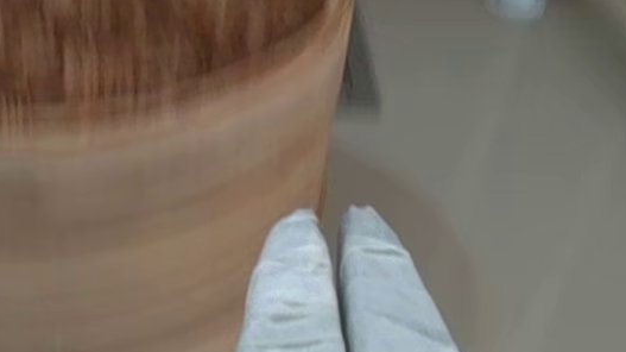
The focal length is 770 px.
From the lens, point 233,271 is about 0.317 meters away.
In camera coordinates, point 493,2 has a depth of 0.743 meters.
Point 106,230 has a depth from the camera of 0.270 meters.
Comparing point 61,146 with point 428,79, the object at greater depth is point 428,79.
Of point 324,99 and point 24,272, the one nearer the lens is point 24,272.
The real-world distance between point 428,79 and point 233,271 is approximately 0.360 meters.
